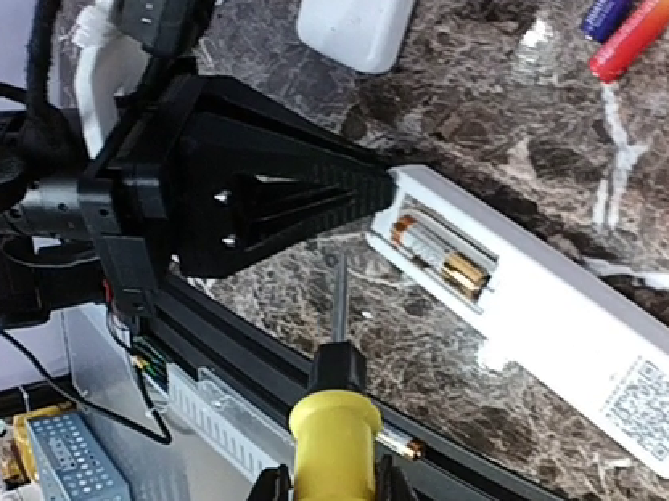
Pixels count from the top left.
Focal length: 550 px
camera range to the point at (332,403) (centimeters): 10.6
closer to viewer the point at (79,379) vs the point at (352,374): point at (352,374)
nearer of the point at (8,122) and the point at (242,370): point at (8,122)
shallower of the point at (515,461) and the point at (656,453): point at (656,453)
